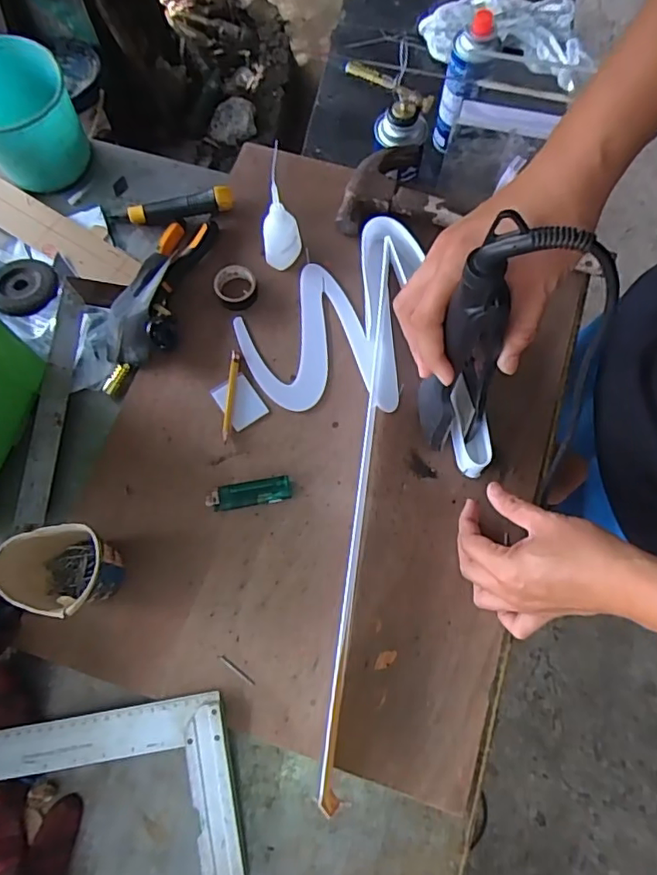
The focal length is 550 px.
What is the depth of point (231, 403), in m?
0.556
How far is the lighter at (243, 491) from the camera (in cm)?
53.0
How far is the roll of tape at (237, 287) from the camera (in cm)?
59.0
